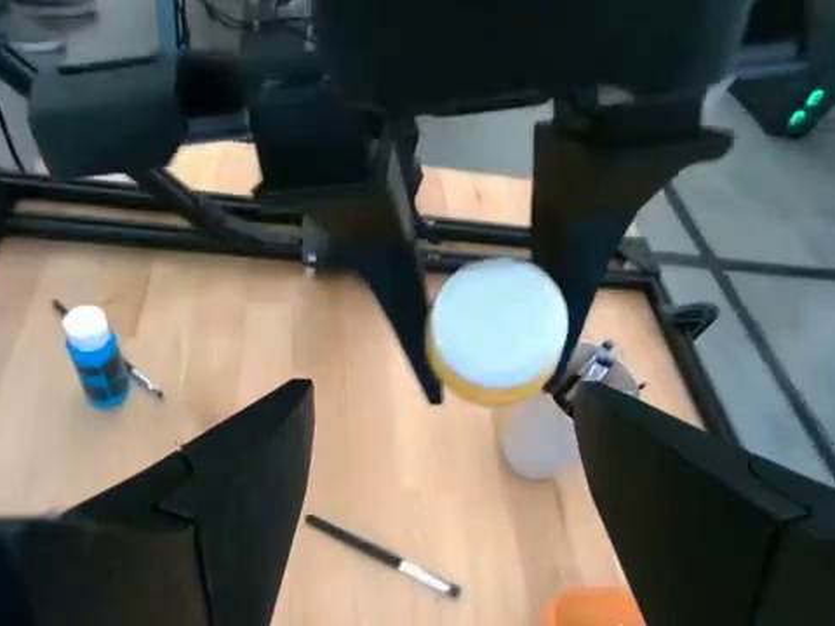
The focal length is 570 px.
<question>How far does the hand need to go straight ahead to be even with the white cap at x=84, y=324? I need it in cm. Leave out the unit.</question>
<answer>27.1</answer>
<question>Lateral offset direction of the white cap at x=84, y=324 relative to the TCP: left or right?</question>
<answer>left</answer>
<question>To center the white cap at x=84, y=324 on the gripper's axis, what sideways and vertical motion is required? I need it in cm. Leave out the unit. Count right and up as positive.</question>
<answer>(-23.2, -9.4)</answer>
